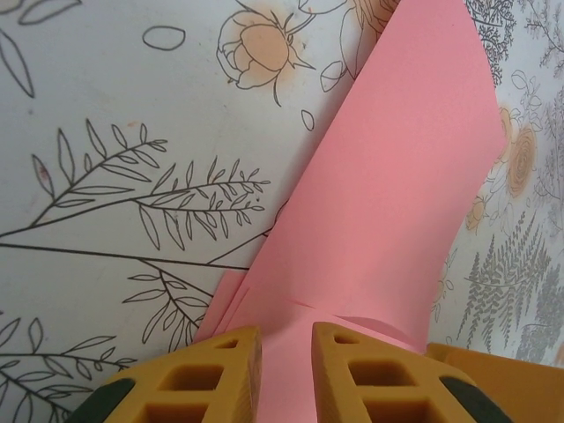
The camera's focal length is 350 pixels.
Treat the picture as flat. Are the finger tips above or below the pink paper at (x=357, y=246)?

below

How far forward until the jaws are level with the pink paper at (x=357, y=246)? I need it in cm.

2.6

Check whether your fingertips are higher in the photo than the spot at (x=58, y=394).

yes

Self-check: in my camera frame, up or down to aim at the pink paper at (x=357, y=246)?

up

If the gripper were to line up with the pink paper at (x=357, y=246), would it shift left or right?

right

